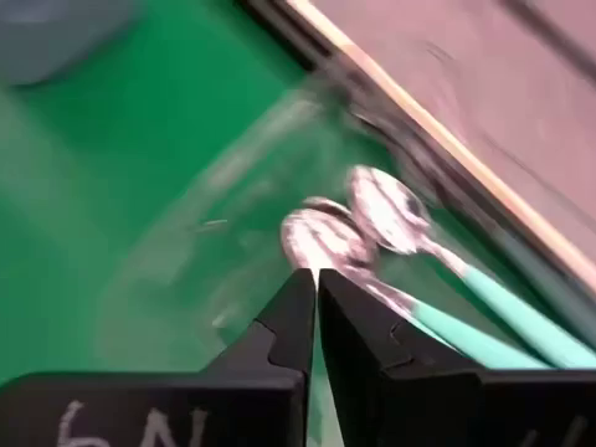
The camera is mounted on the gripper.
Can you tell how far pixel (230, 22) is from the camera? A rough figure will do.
about 11 inches
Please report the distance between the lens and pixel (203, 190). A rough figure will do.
about 10 inches
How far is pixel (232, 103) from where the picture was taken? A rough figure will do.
about 10 inches
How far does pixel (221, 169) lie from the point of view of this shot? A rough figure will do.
about 10 inches
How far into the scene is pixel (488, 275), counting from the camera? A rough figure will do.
about 9 inches
